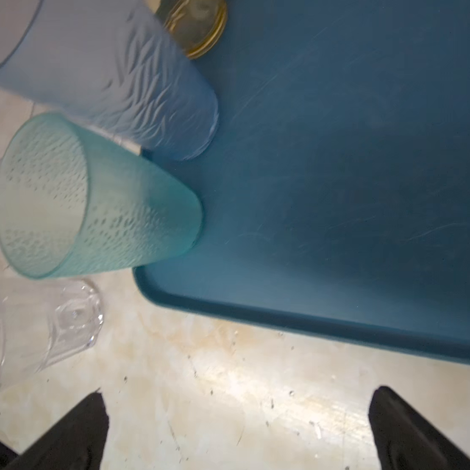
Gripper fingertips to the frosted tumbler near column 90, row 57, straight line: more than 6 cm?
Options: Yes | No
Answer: Yes
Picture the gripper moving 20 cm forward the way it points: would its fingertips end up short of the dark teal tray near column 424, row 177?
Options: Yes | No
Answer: No
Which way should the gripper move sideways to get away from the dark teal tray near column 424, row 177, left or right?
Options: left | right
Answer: left
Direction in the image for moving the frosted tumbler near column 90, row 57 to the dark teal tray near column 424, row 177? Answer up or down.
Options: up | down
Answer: down
